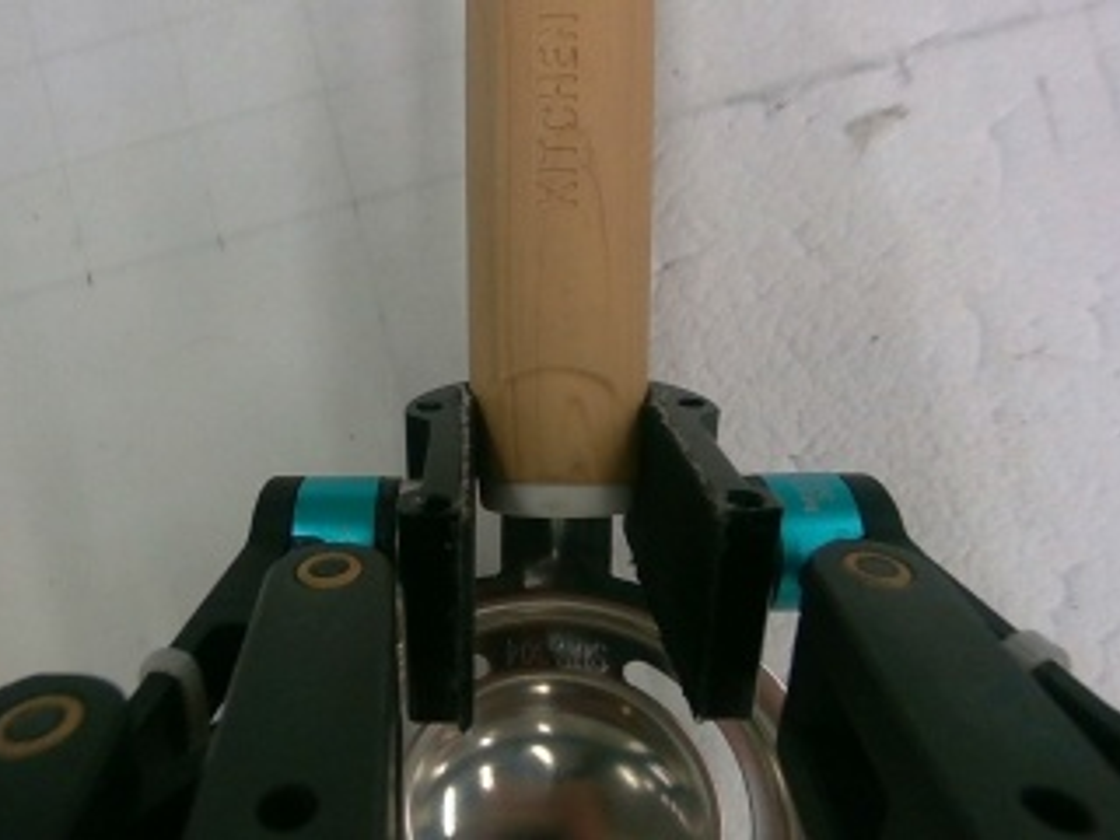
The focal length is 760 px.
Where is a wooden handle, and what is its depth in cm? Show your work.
Position in the image: (561, 71)
Endpoints: (470, 257), (649, 257)
Span in pixels = 649 - 470 = 179 px
Actual span ~ 2.2 cm
Distance from the camera = focal length * actual span / span in pixels = 760 * 2.2 / 179 = 9.3 cm
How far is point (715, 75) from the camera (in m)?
0.126
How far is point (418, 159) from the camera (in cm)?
12.7
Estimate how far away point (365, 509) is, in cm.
8.1
